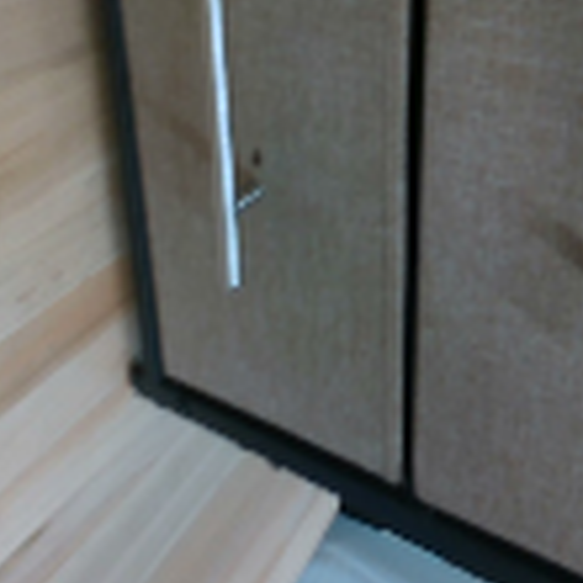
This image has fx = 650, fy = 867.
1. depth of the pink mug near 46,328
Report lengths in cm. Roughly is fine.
This image doesn't seem to have a pink mug in it.
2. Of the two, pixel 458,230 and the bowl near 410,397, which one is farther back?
I don't see any bowl in this image.
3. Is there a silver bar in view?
Yes
